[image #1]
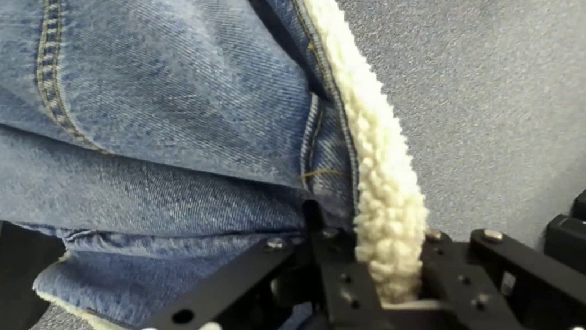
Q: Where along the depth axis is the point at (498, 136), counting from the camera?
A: Roughly 268 centimeters
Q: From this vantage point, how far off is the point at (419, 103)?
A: Roughly 212 centimeters
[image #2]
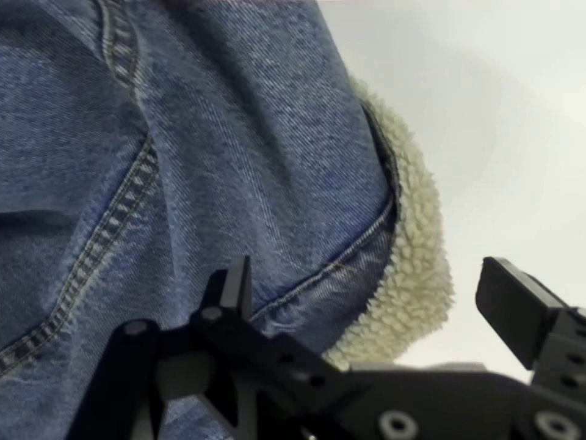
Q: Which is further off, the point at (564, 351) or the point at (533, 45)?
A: The point at (533, 45)
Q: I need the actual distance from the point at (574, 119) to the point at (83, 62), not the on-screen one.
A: Roughly 24 centimeters
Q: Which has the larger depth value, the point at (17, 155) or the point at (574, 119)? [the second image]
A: The point at (574, 119)
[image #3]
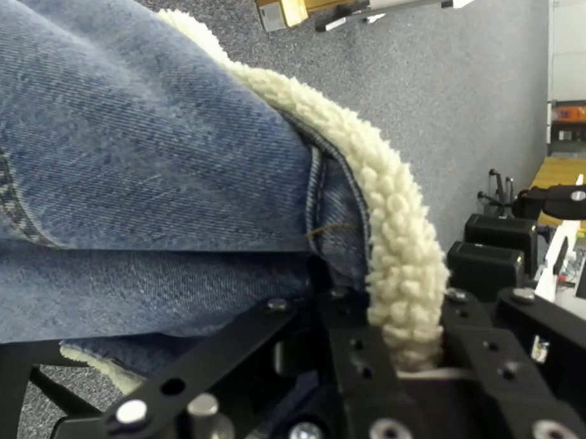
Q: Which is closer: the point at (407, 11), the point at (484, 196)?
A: The point at (407, 11)
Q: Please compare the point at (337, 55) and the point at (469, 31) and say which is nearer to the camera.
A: The point at (337, 55)
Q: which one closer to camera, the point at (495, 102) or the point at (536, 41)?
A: The point at (495, 102)
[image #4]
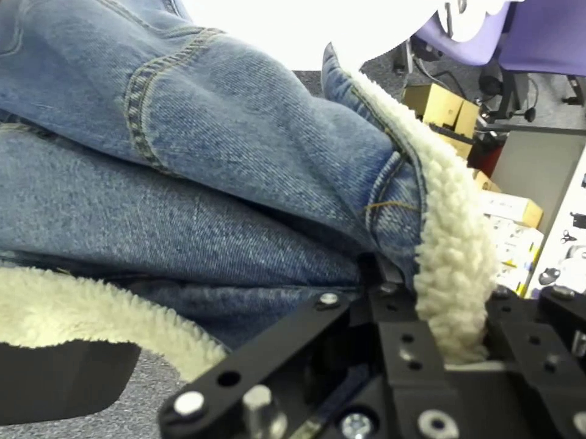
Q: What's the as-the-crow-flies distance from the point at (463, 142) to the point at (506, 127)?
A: Roughly 41 centimeters
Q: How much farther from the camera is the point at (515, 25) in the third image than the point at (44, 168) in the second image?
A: 462 centimeters
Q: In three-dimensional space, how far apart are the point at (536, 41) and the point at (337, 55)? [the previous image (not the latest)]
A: Roughly 431 centimeters
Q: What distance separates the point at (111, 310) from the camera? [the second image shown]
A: Roughly 20 centimeters
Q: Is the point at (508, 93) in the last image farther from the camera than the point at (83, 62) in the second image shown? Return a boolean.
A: True
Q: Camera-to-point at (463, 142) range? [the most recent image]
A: Roughly 214 centimeters
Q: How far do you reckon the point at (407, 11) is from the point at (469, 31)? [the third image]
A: Roughly 117 centimeters
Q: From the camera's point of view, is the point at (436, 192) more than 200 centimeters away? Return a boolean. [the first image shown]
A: True
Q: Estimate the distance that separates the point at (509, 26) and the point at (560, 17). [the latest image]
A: Roughly 18 centimeters
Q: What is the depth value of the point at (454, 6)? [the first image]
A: Roughly 207 centimeters
